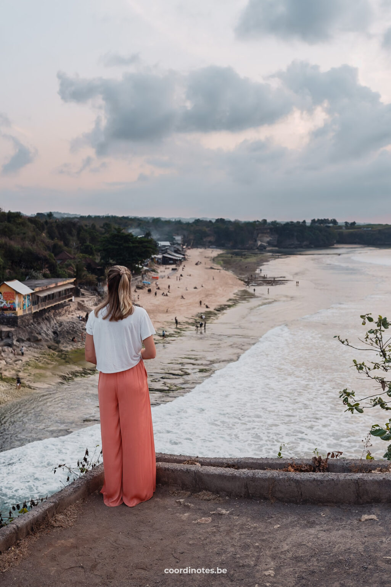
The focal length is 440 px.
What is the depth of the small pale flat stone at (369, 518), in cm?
390.2
